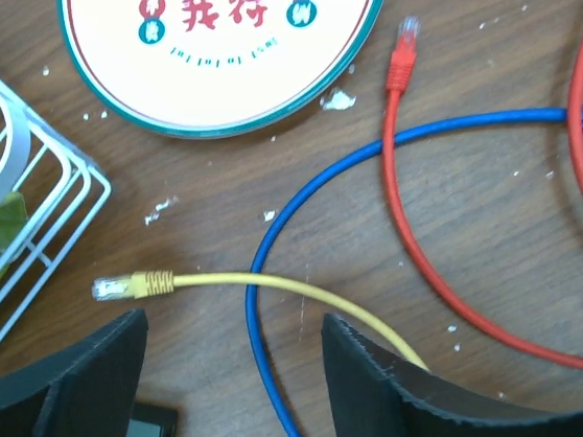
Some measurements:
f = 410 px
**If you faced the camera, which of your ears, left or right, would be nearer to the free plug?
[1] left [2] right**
1

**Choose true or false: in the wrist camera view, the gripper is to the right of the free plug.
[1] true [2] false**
2

